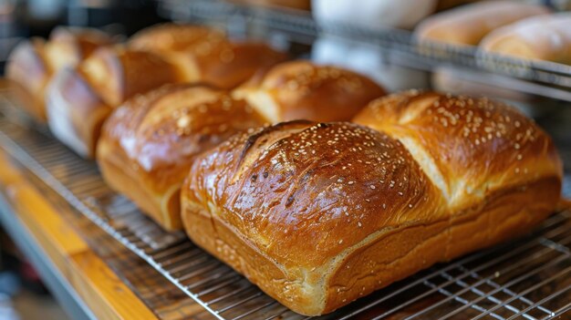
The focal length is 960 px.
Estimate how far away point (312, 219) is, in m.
0.516
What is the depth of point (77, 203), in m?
0.713
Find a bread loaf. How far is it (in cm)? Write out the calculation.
Pixel: (369, 196)
Edge pixels: (186, 229), (558, 158)
Size in pixels = sqrt((558 - 186)^2 + (229 - 158)^2) = 379 px
Actual size: about 22.0 cm
Distance = focal length * actual size / size in pixels = 960 * 22.0 / 379 = 55.7 cm
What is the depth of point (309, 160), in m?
0.535
